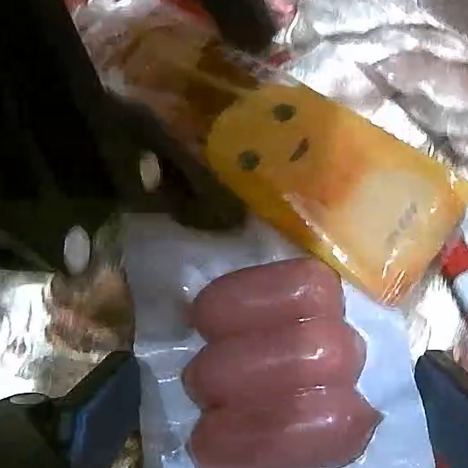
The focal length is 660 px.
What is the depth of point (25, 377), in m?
0.171
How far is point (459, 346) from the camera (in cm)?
16.7
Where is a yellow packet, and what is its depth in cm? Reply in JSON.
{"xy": [354, 195], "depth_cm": 16.8}
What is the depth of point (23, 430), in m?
0.083
